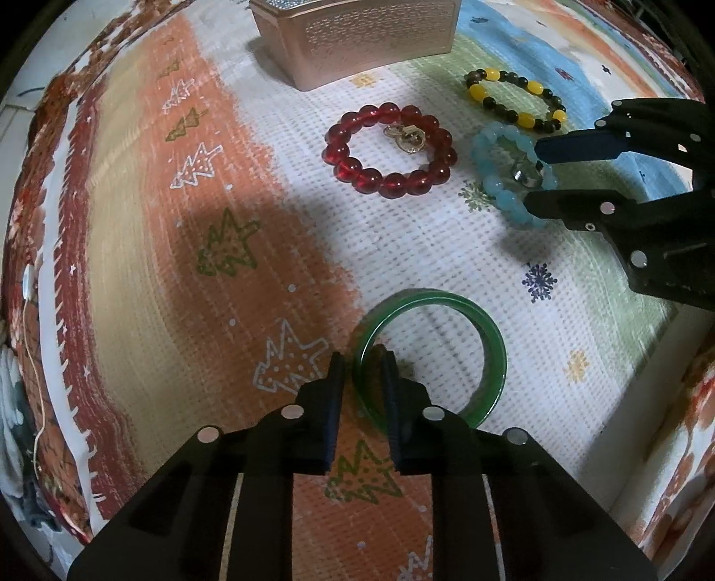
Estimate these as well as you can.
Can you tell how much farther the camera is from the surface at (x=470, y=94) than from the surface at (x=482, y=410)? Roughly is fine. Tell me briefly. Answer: Around 34 mm, I think.
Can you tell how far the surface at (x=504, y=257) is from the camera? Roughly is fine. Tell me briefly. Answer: Somewhere near 130 mm.
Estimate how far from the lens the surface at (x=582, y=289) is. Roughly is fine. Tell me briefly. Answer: 124 mm.
